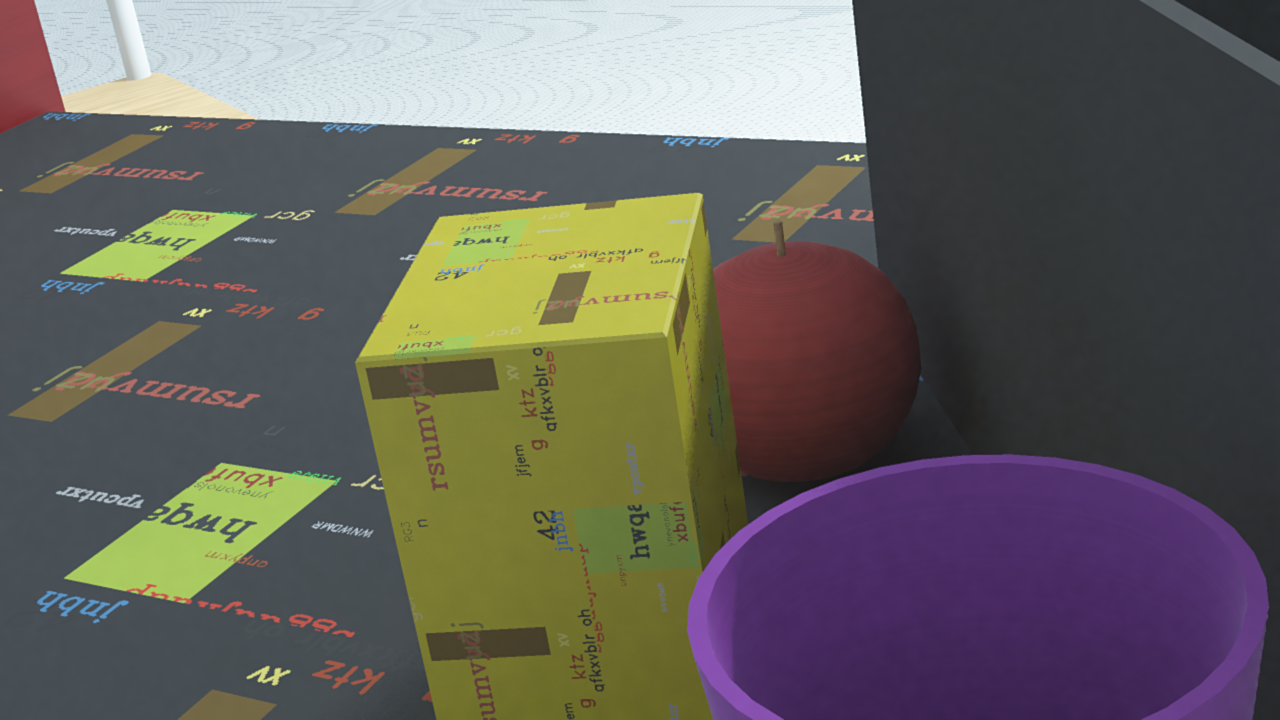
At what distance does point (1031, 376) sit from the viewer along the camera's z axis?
0.482 m

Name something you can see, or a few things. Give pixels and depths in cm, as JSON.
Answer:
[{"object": "box", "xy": [557, 456], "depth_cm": 38.2}]

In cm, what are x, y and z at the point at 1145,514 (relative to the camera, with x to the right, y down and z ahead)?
(8.4, 2.6, 31.8)

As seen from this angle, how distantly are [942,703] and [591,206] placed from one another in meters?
0.148

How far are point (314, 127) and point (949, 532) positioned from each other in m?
0.673

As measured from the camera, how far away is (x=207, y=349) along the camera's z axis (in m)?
0.716

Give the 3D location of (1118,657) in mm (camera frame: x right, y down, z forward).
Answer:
(83, 51, 331)

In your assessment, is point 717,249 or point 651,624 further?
point 717,249

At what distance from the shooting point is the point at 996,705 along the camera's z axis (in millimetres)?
347

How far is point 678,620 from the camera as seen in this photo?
396mm

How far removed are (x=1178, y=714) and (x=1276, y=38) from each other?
1.371ft

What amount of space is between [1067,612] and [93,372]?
0.469m

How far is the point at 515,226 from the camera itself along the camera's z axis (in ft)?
1.419

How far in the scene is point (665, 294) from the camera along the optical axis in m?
0.385

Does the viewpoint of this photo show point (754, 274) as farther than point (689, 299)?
Yes

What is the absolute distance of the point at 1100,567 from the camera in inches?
12.94

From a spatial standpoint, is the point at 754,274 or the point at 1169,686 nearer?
the point at 1169,686

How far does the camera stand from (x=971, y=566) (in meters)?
0.339
